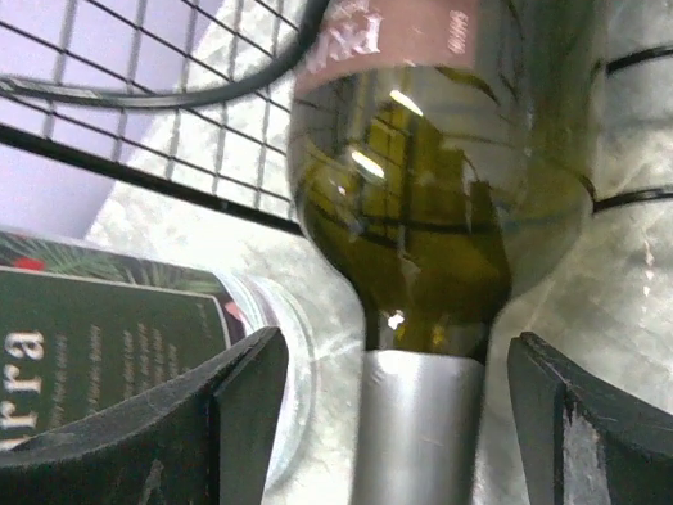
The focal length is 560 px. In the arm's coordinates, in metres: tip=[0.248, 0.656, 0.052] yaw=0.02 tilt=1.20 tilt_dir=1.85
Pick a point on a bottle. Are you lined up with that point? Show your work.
Bottle: at (443, 134)
Spot straight below the gripper: (461, 358)
Error right in the picture: about 0.036 m (as if seen from straight overhead; perspective puts the point's pixel left of the landing spot)
Error up in the picture: about 0.035 m
Picture right, in the arm's axes = (cos(yaw), sin(yaw)) = (cos(0.02), sin(0.02)) = (1.000, 0.020)
Picture up, in the arm's axes = (-sin(yaw), cos(yaw)) = (-0.020, 1.000)
Move = error right * picture right + error up * picture up = 0.036 * (1.000, 0.020) + 0.035 * (-0.020, 1.000) = (0.035, 0.036) m
Target = tip + move = (0.248, 0.656) + (0.035, 0.036) = (0.283, 0.692) m
Distance to move = sqrt(0.035^2 + 0.036^2) = 0.050 m
Lined up (within 0.02 m)? 0.050 >= 0.02, so no
